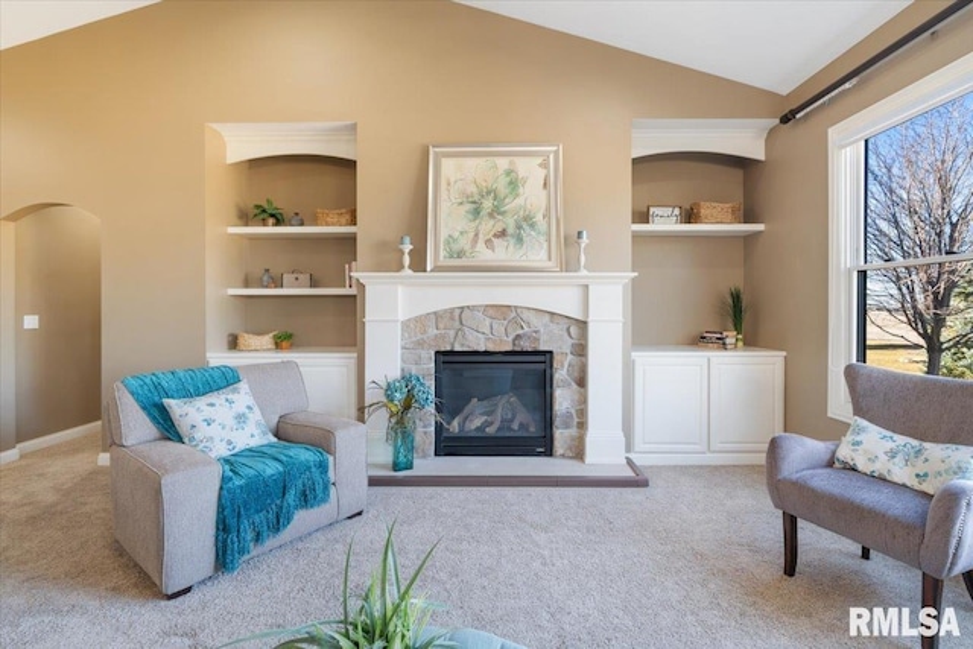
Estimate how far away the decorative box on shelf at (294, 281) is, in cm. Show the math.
Edges: (280, 280), (311, 280)
Actual span ≈ 27.4 cm
Span in the image = 311 − 280 = 31 px
Focal length ≈ 470 px
Distance from the camera = focal length × actual span ÷ span in the image = 470 × 27.4 ÷ 31 = 415.4 cm
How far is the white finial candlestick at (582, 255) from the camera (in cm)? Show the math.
Edges: (581, 229), (585, 272)
Actual span ≈ 31.8 cm
Span in the image = √((585 − 581)² + (272 − 229)²) = 43 px
Distance from the camera = focal length × actual span ÷ span in the image = 470 × 31.8 ÷ 43 = 347.6 cm
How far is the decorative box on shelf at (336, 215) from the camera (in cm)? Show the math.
Edges: (316, 218), (355, 216)
Actual span ≈ 33.6 cm
Span in the image = √((355 − 316)² + (218 − 216)²) = 39 px
Distance from the camera = focal length × actual span ÷ span in the image = 470 × 33.6 ÷ 39 = 404.9 cm
